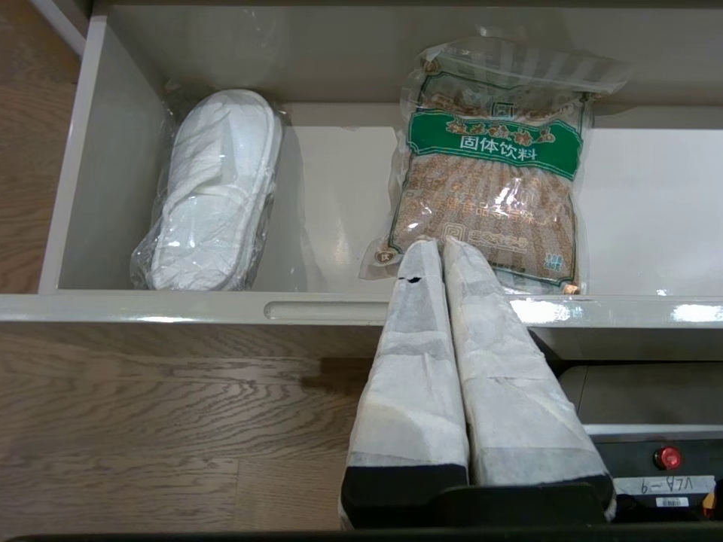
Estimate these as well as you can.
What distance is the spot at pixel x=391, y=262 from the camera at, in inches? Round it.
Around 20 in.
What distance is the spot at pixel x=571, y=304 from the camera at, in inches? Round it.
Around 12 in.
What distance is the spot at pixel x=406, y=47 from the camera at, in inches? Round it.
Around 19 in.
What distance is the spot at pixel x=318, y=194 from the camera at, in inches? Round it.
Around 23 in.
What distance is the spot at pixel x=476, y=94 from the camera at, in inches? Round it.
Around 21 in.
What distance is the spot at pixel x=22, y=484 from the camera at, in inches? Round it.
Around 35 in.
